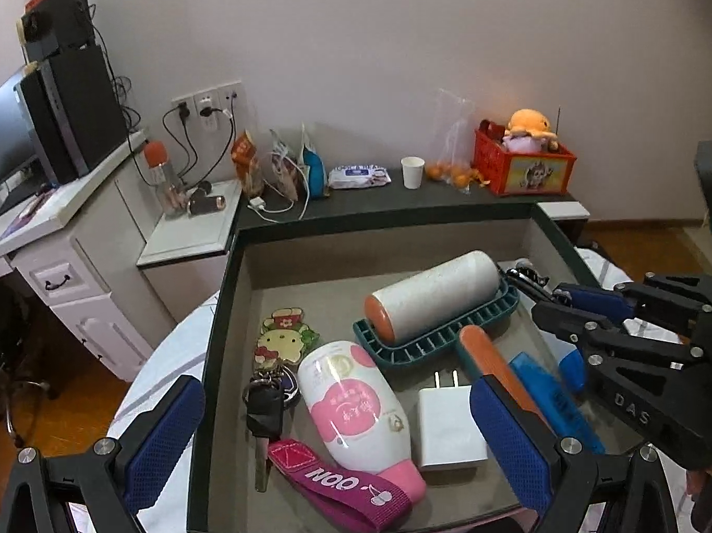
Question: Approaching the white-and-pink bottle at (x=358, y=415) to sweep it over to the orange handle: come at it from the right or left, in camera terms?
Answer: left

Question: Would the centre of the photo get closer to the box at (x=511, y=173) if the box at (x=511, y=173) were nudged slightly rightward?
Answer: no

Question: Which of the car key at (x=265, y=398) or the orange handle would a right-to-left scan of the image pass over first?
Answer: the orange handle

Question: Drawing a vertical line through the lint roller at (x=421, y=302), how many of the car key at (x=265, y=398) and the lint roller lie strictly to its left in the picture: one or none?
Answer: one

